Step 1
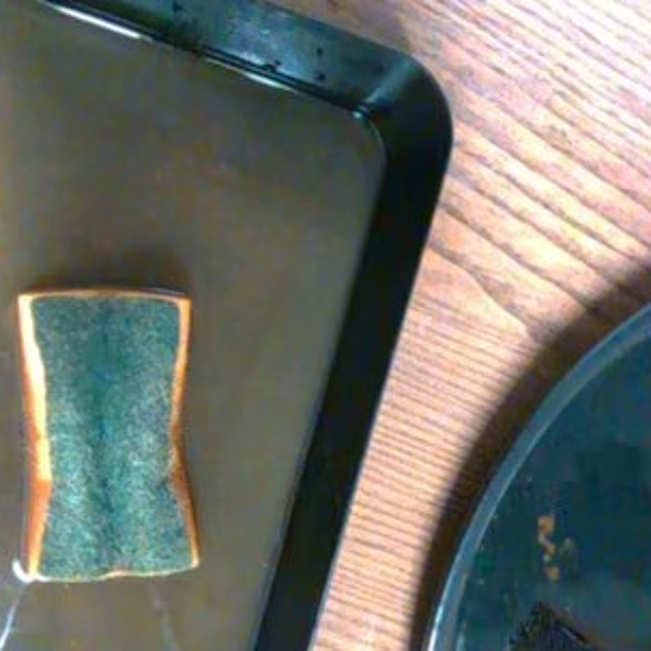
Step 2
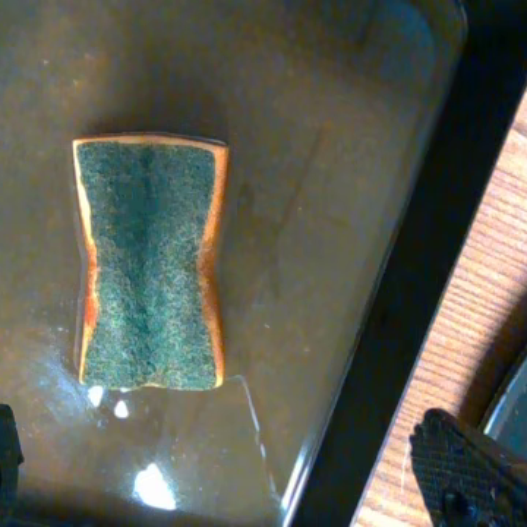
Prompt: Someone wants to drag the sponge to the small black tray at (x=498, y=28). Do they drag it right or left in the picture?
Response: right

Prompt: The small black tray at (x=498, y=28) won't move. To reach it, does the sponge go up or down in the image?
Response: up

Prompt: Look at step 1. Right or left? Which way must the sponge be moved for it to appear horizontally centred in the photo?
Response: right

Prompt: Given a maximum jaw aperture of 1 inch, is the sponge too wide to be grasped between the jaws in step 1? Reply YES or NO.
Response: YES

